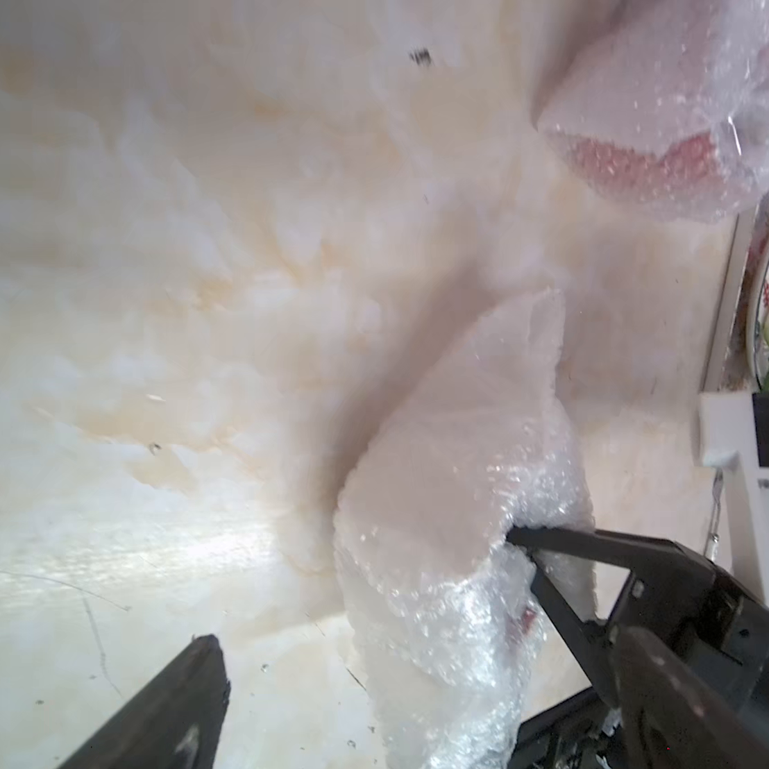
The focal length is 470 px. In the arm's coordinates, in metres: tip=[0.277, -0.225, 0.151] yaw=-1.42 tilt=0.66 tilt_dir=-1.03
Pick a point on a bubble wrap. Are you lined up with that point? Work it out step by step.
Bubble wrap: pixel (681, 114)
Going straight down, the gripper lands at: (226, 464)
Offset right in the picture: about 0.184 m
Offset up in the picture: about 0.141 m
Picture right, in the arm's axes = (cos(yaw), sin(yaw)) = (cos(-1.42), sin(-1.42)) = (0.150, -0.989)
Picture up, in the arm's axes = (-sin(yaw), cos(yaw)) = (0.989, 0.150)
Move = offset right * picture right + offset up * picture up = 0.184 * (0.150, -0.989) + 0.141 * (0.989, 0.150) = (0.167, -0.161) m
Target = tip + move = (0.277, -0.225) + (0.167, -0.161) = (0.444, -0.386) m
Distance to move = sqrt(0.167^2 + (-0.161)^2) = 0.232 m
Lined up (within 0.02 m)? 0.232 >= 0.02, so no
